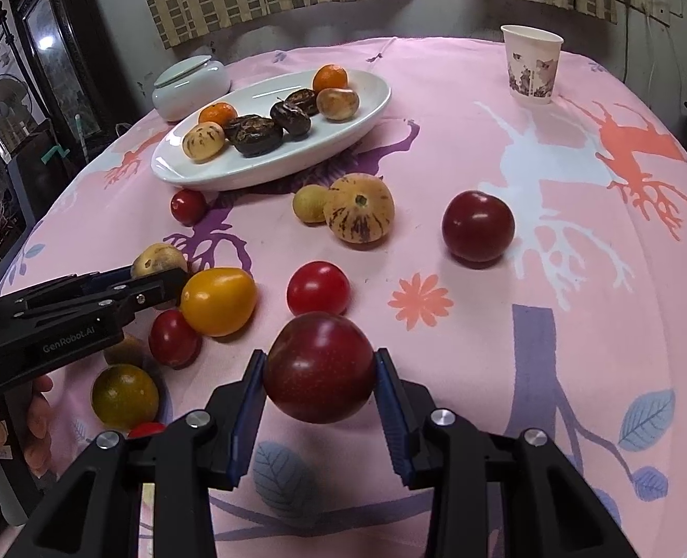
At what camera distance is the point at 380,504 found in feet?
0.35

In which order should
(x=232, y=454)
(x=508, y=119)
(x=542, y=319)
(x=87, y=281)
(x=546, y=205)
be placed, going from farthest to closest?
(x=508, y=119), (x=546, y=205), (x=87, y=281), (x=542, y=319), (x=232, y=454)

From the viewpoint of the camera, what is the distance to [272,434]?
13.3 centimetres

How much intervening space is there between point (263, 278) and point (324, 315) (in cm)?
9.2

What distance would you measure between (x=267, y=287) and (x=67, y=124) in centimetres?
181.1

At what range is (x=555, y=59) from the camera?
8.59 inches

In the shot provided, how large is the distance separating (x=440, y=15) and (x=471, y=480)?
1.09 m

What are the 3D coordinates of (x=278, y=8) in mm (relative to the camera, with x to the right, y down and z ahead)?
(-175, -803, 678)

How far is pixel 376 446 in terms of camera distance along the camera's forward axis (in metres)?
0.12

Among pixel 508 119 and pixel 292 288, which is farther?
pixel 508 119

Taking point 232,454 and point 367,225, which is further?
point 367,225

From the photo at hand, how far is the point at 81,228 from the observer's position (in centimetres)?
28.9

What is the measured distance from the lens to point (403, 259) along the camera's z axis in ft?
0.59

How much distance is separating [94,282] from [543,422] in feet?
0.87

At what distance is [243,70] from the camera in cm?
49.7

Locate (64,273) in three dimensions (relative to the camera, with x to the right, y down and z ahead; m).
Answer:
(-0.297, -0.005, 0.245)

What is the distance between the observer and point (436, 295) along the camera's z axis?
16.2cm

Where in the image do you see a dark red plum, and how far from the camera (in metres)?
(320, 367), 0.095 metres
